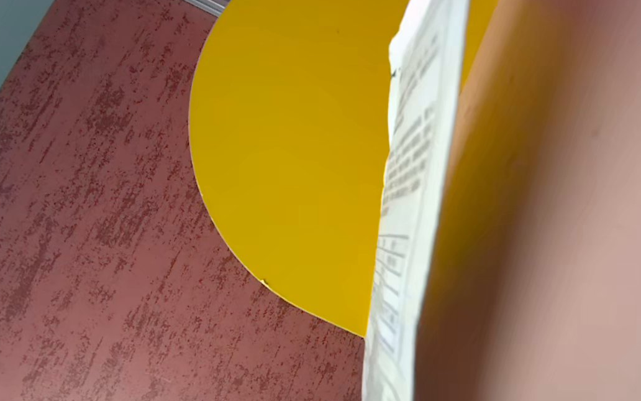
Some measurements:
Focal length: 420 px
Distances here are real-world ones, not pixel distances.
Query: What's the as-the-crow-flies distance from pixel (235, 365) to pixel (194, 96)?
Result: About 42.4 cm
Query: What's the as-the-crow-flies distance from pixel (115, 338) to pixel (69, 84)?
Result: About 32.9 cm
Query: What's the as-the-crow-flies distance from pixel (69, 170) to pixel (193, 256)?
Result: About 19.5 cm
